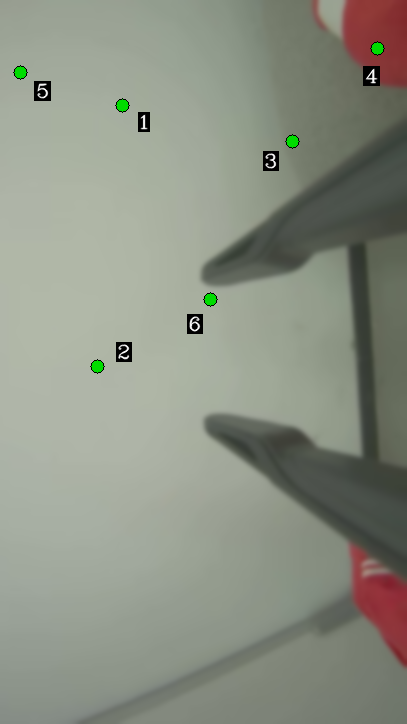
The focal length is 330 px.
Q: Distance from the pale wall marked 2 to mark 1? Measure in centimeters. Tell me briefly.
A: 44.3 centimeters
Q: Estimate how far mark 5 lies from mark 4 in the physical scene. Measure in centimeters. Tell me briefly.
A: They're about 54.9 centimeters apart.
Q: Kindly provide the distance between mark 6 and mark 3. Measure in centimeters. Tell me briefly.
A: Somewhere around 31.1 centimeters.
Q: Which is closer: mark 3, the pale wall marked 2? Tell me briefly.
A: The nearer one is mark 3.
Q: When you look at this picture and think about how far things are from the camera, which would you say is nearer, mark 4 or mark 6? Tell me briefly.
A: Closer: mark 4
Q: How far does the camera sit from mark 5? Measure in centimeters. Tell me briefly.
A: 50.3 centimeters or so.
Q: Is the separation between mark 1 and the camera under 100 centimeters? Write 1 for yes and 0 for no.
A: 1
